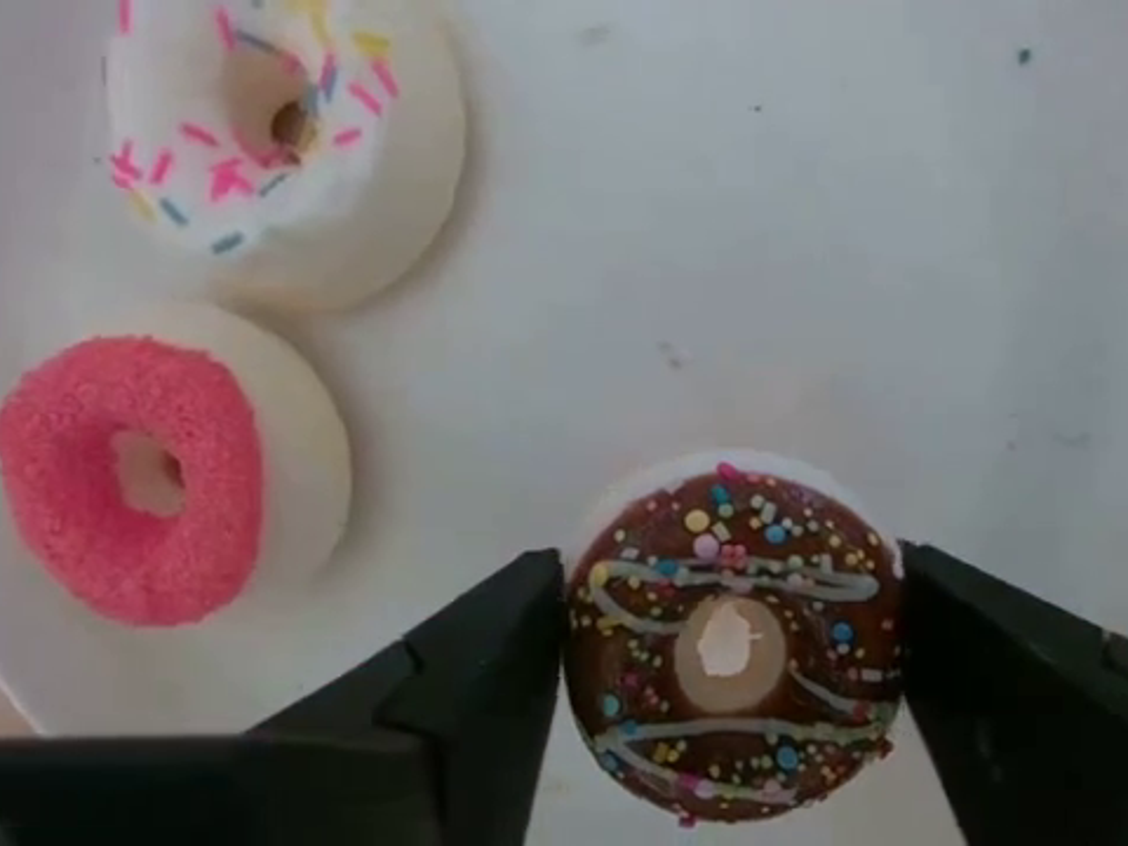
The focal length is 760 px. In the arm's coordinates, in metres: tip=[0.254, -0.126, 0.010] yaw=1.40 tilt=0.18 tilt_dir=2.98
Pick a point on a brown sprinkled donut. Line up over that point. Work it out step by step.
Brown sprinkled donut: pixel (729, 652)
Where the gripper would land: (718, 562)
Gap right in the image ≈ 0.000 m
Gap up in the image ≈ -0.005 m
Image right, in the arm's axes = (cos(yaw), sin(yaw)) = (cos(1.40), sin(1.40)) = (0.170, 0.985)
Image up, in the arm's axes = (-sin(yaw), cos(yaw)) = (-0.985, 0.170)
Move = gap right × image right + gap up × image up = 0.000 × (0.170, 0.985) + (-0.005) × (-0.985, 0.170) = (0.005, -0.001) m
Target = tip + move = (0.254, -0.126) + (0.005, -0.001) = (0.259, -0.127) m
Length of the move = √(0.005² + (-0.001)²) = 0.005 m
Lined up before the move (within 0.02 m)? 0.005 < 0.02, so yes
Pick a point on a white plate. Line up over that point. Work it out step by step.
White plate: pixel (1018, 280)
Where the gripper would land: (718, 562)
Gap right in the image ≈ 0.042 m
Gap up in the image ≈ 0.040 m
Image right, in the arm's axes = (cos(yaw), sin(yaw)) = (cos(1.40), sin(1.40)) = (0.170, 0.985)
Image up, in the arm's axes = (-sin(yaw), cos(yaw)) = (-0.985, 0.170)
Move = gap right × image right + gap up × image up = 0.042 × (0.170, 0.985) + 0.040 × (-0.985, 0.170) = (-0.032, 0.048) m
Target = tip + move = (0.254, -0.126) + (-0.032, 0.048) = (0.222, -0.078) m
Length of the move = √((-0.032)² + 0.048²) = 0.058 m
Lined up before the move (within 0.02 m)? 0.058 ≥ 0.02, so no
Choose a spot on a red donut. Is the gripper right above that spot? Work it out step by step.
Red donut: pixel (137, 478)
Where the gripper would land: (718, 562)
Gap right in the image ≈ -0.087 m
Gap up in the image ≈ 0.011 m
Image right, in the arm's axes = (cos(yaw), sin(yaw)) = (cos(1.40), sin(1.40)) = (0.170, 0.985)
Image up, in the arm's axes = (-sin(yaw), cos(yaw)) = (-0.985, 0.170)
Move = gap right × image right + gap up × image up = -0.087 × (0.170, 0.985) + 0.011 × (-0.985, 0.170) = (-0.026, -0.084) m
Target = tip + move = (0.254, -0.126) + (-0.026, -0.084) = (0.228, -0.210) m
Length of the move = √((-0.026)² + (-0.084)²) = 0.088 m
Lined up (within 0.02 m)? 0.088 ≥ 0.02, so no
